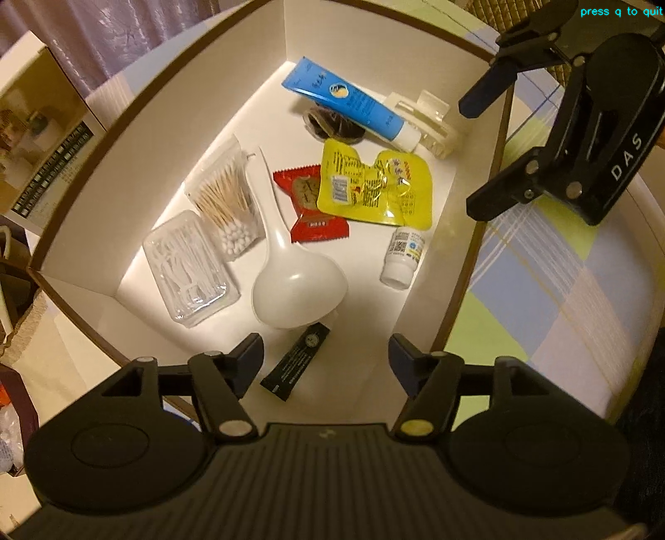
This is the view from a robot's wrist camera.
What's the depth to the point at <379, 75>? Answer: 11.3 in
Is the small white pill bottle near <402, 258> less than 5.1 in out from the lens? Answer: no
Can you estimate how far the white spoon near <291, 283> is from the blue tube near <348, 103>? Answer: 6.7 in
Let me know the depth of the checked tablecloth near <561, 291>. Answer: 10.3 in
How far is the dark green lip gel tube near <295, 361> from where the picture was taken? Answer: 9.0 in
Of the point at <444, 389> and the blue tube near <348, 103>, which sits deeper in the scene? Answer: the blue tube near <348, 103>
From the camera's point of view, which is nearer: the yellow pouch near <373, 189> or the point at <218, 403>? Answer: the point at <218, 403>
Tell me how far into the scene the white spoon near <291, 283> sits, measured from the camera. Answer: 9.3 in
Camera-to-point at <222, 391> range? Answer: 2.9 in
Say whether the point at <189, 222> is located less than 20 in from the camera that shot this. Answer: yes
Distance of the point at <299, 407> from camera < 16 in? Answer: yes
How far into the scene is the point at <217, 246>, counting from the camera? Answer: 9.6 in
